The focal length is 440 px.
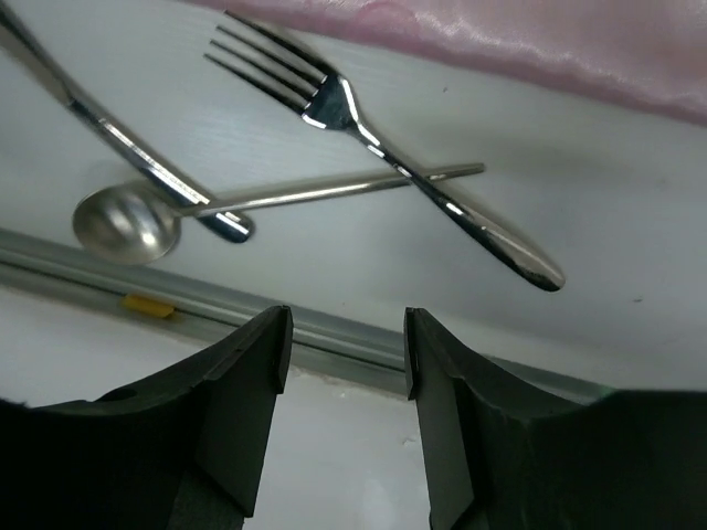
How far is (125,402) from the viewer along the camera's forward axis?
0.070 metres

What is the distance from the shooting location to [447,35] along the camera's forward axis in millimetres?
161

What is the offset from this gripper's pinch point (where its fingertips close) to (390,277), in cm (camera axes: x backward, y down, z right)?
(-8.4, -1.1, 2.0)

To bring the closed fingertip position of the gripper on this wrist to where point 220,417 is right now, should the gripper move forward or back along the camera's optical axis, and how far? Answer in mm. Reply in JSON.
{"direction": "back", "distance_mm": 62}

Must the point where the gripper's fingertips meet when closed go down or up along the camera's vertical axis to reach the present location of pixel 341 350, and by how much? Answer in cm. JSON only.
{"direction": "down", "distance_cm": 3.6}

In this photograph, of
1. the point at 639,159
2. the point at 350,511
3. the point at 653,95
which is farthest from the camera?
the point at 350,511

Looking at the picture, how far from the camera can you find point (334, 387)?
0.917 feet

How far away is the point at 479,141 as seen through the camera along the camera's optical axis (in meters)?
0.186

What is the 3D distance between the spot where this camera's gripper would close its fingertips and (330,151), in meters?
0.088

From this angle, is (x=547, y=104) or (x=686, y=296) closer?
(x=547, y=104)

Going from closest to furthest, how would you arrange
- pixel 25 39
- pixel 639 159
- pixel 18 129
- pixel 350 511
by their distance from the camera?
pixel 639 159, pixel 25 39, pixel 18 129, pixel 350 511

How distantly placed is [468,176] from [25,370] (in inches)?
14.44

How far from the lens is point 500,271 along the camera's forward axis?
21.8 cm

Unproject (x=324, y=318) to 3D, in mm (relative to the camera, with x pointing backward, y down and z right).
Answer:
(-259, 34, -23)

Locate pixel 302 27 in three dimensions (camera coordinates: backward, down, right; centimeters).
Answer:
(-17.1, -9.3, -2.4)

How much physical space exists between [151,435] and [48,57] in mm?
223

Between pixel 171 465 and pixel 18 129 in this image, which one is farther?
pixel 18 129

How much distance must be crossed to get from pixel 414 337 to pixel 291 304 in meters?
0.135

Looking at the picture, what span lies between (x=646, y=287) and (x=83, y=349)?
14.08 inches

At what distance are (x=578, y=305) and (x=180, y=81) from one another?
22.1 cm

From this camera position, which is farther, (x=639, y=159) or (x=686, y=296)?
(x=686, y=296)

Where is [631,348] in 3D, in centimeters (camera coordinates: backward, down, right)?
(-22.7, 4.6, 14.1)

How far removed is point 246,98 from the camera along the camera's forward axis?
0.643 ft

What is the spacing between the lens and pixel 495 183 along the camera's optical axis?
0.639 ft

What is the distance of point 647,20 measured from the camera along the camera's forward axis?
0.479 feet

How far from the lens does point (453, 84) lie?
17.6 cm

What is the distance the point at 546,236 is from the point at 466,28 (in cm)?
9.9
